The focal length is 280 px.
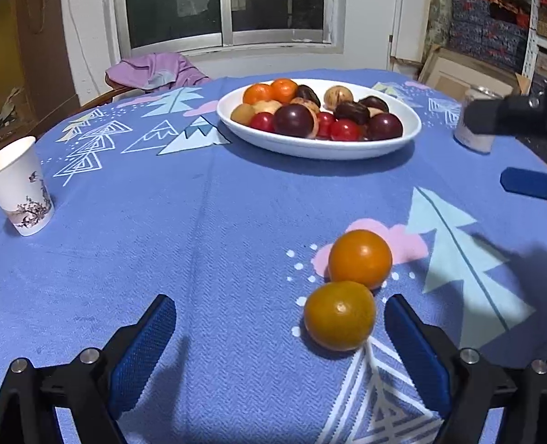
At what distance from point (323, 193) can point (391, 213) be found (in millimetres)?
61

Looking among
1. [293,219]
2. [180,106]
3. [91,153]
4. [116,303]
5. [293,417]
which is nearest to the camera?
[293,417]

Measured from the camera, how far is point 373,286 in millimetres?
151

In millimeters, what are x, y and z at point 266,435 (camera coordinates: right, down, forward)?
(-4, 101, 105)

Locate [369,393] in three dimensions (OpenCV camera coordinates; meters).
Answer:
(0.049, 0.088, 0.118)

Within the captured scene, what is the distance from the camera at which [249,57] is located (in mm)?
1206

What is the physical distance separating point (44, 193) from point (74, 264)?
0.332 feet

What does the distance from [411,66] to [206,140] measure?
154.1 centimetres

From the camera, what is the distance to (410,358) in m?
0.082

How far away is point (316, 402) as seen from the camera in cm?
11.7

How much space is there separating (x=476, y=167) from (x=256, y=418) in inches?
14.15

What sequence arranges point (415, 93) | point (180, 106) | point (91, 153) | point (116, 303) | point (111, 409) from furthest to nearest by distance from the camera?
point (415, 93)
point (180, 106)
point (91, 153)
point (116, 303)
point (111, 409)

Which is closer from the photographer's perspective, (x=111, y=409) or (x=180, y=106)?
(x=111, y=409)

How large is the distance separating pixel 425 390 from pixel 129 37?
1649 mm

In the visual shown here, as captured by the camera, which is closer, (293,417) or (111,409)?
(111,409)

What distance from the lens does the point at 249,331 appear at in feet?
0.491

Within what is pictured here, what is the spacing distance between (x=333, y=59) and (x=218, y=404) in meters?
1.533

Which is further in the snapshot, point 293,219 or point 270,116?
point 270,116

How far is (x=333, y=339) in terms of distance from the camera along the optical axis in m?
0.122

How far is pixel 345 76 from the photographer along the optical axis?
55.8 cm

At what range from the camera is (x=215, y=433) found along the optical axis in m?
0.105

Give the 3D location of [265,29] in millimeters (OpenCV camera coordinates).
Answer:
(-47, -1011, 1221)

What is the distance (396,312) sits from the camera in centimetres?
9.7
